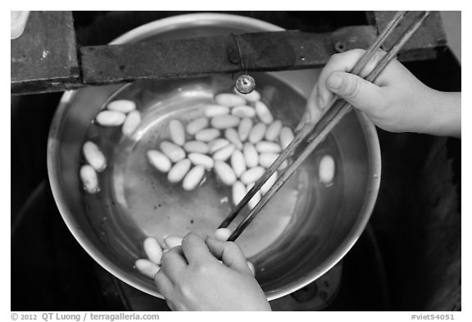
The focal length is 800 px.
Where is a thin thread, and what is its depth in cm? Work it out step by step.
Pixel: (240, 53)
Edge pixels: (233, 33), (247, 74)
Apparent size = √((247 − 233)² + (74 − 33)²) = 43 px
True size ≈ 5.4 cm
Distance from the camera = focal length × true size / apparent size = 800 × 5.4 / 43 = 100.5 cm
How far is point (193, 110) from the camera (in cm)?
116.4
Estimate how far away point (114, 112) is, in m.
1.10
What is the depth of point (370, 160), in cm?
103.4
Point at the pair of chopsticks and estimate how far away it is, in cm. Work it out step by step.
Pixel: (324, 123)
Edge pixels: (229, 239), (422, 11)
Apparent size = √((422 − 229)² + (239 − 11)²) = 299 px
True size ≈ 35.3 cm
Distance from the camera = focal length × true size / apparent size = 800 × 35.3 / 299 = 94.4 cm
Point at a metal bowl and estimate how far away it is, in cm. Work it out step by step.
Pixel: (173, 210)
Edge pixels: (47, 147), (374, 201)
Apparent size = √((374 − 47)² + (201 − 147)²) = 331 px
True size ≈ 45.0 cm
Distance from the camera = focal length × true size / apparent size = 800 × 45.0 / 331 = 108.8 cm
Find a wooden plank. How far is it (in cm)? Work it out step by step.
Pixel: (217, 56)
Edge pixels: (82, 68), (372, 41)
Apparent size = √((372 − 82)² + (68 − 41)²) = 291 px
True size ≈ 36.7 cm
Distance from the camera = focal length × true size / apparent size = 800 × 36.7 / 291 = 100.9 cm
